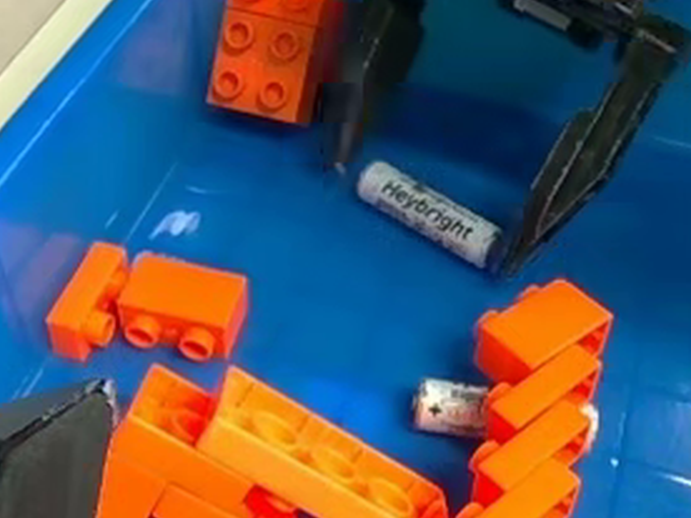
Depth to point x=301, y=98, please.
308 millimetres
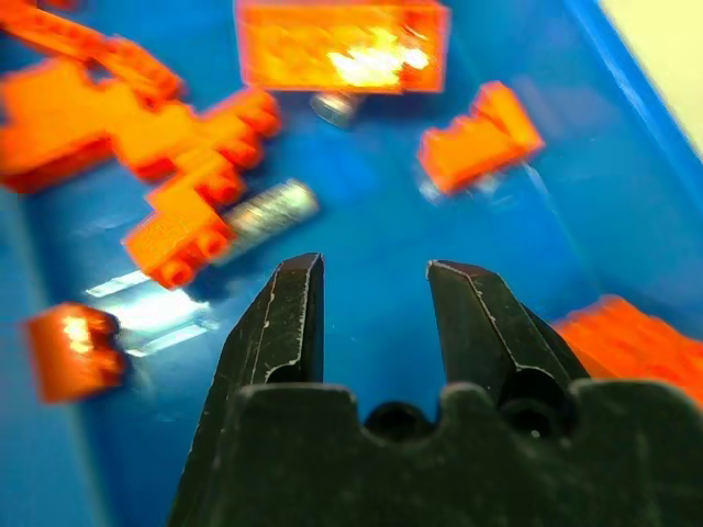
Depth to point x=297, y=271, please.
84 millimetres
